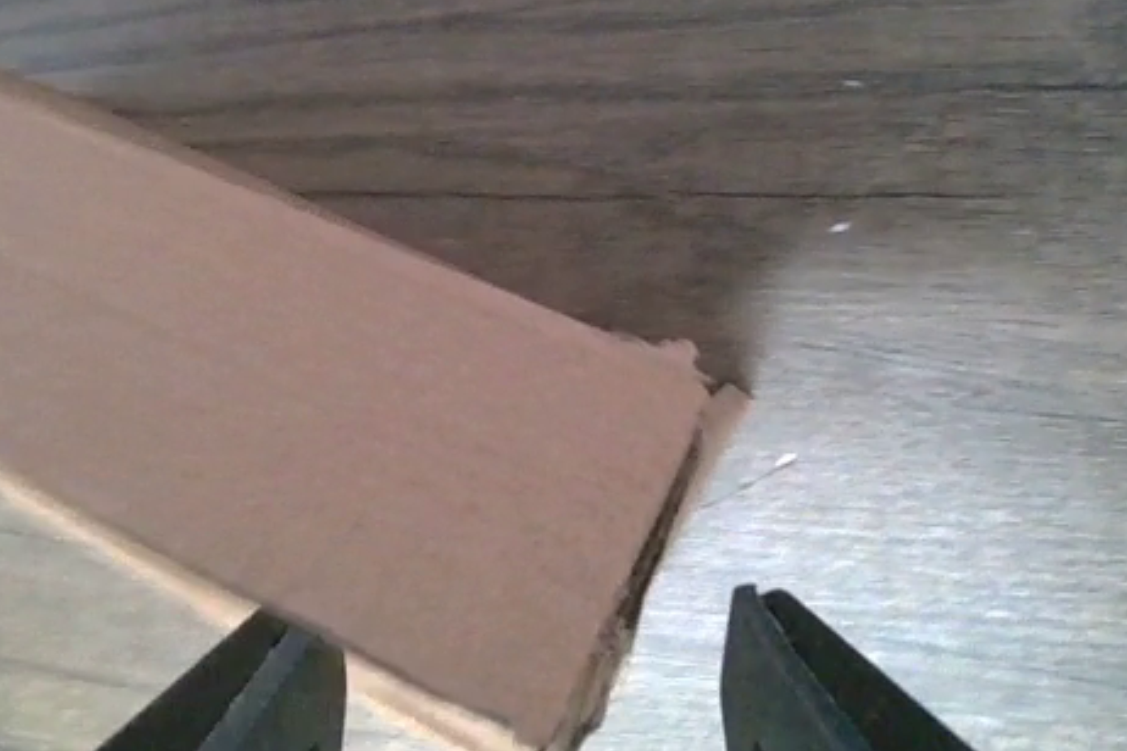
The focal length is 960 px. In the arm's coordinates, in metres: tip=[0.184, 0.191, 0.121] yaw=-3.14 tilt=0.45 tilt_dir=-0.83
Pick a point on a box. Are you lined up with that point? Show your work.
Box: at (296, 418)
Spot straight below the gripper: (533, 645)
Error right in the image ≈ -0.026 m
Error up in the image ≈ 0.021 m
Image right, in the arm's axes = (cos(yaw), sin(yaw)) = (cos(-3.14), sin(-3.14)) = (-1.000, -0.002)
Image up, in the arm's axes = (-sin(yaw), cos(yaw)) = (0.002, -1.000)
Move = error right * image right + error up * image up = -0.026 * (-1.000, -0.002) + 0.021 * (0.002, -1.000) = (0.026, -0.021) m
Target = tip + move = (0.184, 0.191) + (0.026, -0.021) = (0.210, 0.170) m
Length of the move = sqrt(0.026^2 + (-0.021)^2) = 0.033 m
Lined up (within 0.02 m)? 0.033 >= 0.02, so no
